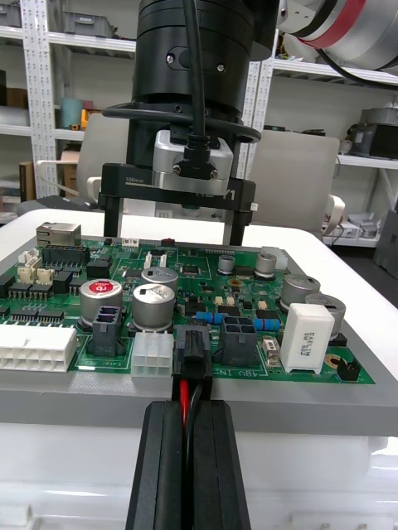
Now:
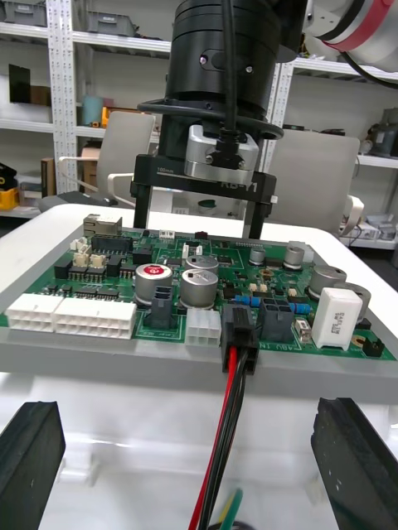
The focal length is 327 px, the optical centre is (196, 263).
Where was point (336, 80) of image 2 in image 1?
[315, 81]
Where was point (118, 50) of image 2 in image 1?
[97, 51]
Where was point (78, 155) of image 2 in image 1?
[57, 158]
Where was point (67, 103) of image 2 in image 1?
[45, 105]
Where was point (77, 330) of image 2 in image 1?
[2, 363]
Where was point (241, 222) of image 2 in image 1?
[222, 225]
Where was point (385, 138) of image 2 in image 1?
[364, 138]
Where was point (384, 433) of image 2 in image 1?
[364, 465]
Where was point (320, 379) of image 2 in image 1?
[287, 412]
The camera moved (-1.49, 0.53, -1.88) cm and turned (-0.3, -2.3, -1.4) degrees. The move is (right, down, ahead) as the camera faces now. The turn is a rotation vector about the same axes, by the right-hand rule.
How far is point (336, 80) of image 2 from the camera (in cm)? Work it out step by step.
Match in image 1: (315, 81)
Lens distortion: small
With the camera's turn undone = (315, 81) rotated by (0.3, 2.3, 1.4) degrees = (335, 79)
Parallax in x = 335 − 336 = -1 px, too small to triangulate
Depth ≈ 274.5 cm
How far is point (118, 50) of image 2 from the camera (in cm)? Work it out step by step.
Match in image 1: (97, 51)
Lens distortion: too large to triangulate
Depth ≈ 235.0 cm
